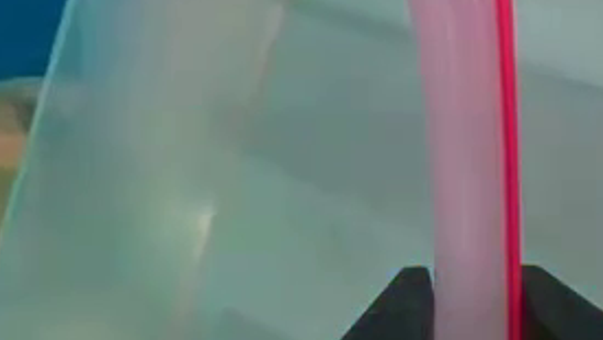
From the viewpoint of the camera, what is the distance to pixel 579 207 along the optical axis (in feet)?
0.551

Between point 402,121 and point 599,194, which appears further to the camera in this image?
point 402,121

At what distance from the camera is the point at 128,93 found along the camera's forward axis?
0.228 m

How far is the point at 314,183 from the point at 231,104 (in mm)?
35

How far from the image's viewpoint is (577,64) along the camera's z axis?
168mm

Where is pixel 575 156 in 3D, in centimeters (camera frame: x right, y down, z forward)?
(6.8, -0.3, 16.8)

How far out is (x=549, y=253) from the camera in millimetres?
172

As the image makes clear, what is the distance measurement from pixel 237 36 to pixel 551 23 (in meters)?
0.091

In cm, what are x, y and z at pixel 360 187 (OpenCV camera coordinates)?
(1.7, 0.5, 19.6)

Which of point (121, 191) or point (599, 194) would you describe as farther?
point (121, 191)

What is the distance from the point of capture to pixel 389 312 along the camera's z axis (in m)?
0.086

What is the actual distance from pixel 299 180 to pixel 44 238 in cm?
7.5

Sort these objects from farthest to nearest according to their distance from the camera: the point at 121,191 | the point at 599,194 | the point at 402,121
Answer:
1. the point at 121,191
2. the point at 402,121
3. the point at 599,194

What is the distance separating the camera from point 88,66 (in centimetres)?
22.8

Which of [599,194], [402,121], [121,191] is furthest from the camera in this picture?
[121,191]

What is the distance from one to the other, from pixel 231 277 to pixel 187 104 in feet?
0.176

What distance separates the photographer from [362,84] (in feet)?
0.642

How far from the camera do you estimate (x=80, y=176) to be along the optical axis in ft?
0.733

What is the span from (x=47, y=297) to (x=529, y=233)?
0.140 meters

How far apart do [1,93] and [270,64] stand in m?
0.076

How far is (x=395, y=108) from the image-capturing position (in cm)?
19.1

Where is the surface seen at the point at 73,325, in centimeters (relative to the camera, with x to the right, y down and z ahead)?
(-6.6, 4.6, 22.4)
